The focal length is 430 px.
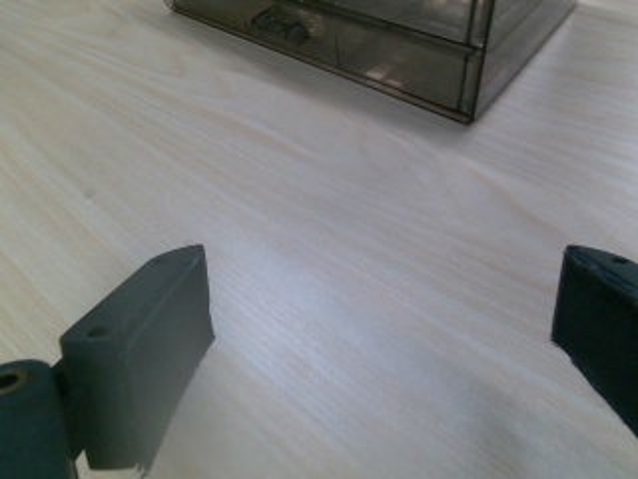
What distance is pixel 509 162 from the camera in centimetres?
18.2

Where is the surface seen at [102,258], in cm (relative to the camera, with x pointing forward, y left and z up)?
(18.1, 8.8, -0.8)

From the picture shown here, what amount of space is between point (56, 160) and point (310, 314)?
0.160m

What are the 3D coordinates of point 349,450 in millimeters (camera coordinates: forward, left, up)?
(125, -9, -61)

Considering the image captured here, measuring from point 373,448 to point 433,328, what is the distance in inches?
1.68

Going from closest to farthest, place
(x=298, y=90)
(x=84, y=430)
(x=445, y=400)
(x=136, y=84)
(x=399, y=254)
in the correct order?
(x=84, y=430), (x=445, y=400), (x=399, y=254), (x=298, y=90), (x=136, y=84)

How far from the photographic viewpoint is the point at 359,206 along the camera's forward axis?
178mm

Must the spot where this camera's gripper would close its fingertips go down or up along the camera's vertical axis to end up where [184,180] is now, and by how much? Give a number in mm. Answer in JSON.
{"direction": "up", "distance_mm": 35}

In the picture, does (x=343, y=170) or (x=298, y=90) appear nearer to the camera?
(x=343, y=170)

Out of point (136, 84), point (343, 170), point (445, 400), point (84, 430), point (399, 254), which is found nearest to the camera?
point (84, 430)

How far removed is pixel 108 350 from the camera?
0.065 meters

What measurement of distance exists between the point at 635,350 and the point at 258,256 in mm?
126

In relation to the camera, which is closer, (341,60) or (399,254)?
(399,254)

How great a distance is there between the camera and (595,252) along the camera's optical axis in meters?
0.086

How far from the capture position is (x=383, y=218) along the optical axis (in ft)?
0.568

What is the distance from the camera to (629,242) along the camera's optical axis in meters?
0.153

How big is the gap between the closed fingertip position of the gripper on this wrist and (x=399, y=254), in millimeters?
53

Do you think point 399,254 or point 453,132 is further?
point 453,132

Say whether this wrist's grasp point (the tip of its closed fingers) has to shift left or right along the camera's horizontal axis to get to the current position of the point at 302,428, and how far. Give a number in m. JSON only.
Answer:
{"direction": "left", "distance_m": 0.020}

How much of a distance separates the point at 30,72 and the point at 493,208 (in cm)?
28.6

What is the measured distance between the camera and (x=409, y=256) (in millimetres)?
161

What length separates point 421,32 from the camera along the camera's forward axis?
18.8cm

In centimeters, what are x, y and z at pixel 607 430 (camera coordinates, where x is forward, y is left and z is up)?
(11.8, -8.2, -5.4)

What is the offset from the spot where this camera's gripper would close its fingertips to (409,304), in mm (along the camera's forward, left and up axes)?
(38, -17, -14)

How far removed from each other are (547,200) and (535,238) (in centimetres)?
2.0

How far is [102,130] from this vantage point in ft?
0.759
